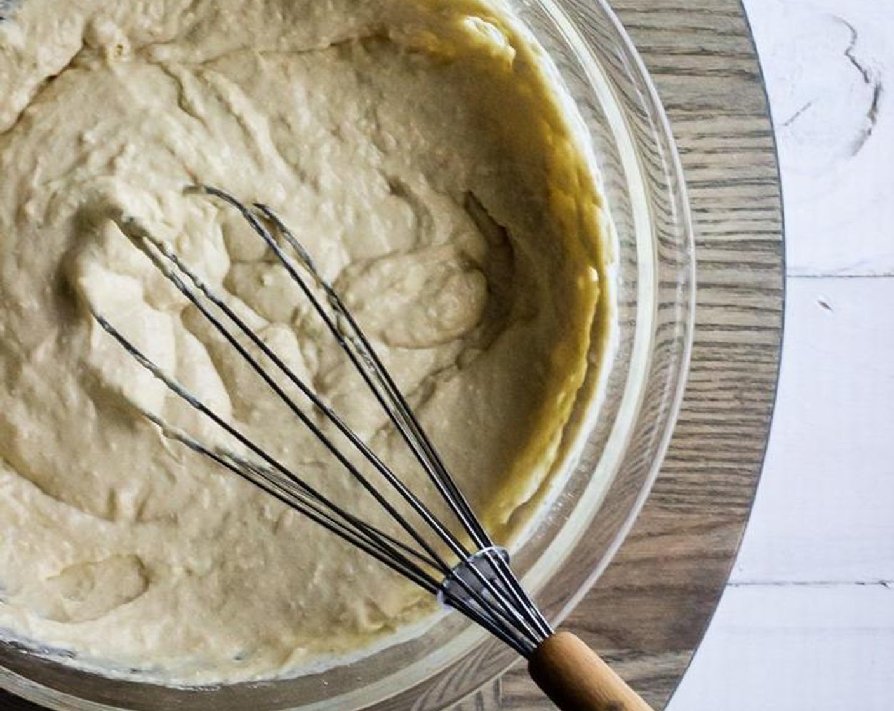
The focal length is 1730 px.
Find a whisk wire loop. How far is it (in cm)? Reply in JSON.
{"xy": [420, 565], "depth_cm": 45.7}
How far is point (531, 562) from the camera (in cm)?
45.4
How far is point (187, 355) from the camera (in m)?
0.46
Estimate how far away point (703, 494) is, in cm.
46.5
